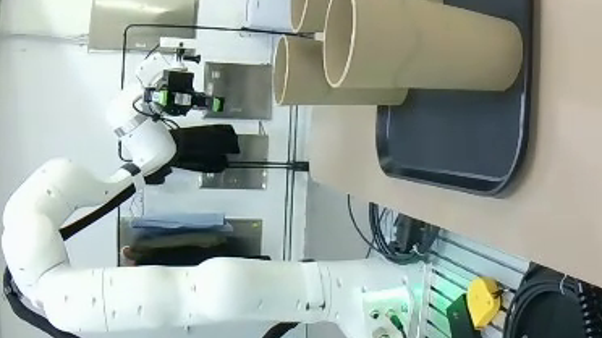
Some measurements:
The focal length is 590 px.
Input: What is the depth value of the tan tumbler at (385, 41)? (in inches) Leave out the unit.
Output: 17.0
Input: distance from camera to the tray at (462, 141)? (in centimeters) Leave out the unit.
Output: 58.1
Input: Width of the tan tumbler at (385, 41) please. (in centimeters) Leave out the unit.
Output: 7.3
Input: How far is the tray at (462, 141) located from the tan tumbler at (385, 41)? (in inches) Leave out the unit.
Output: 7.2
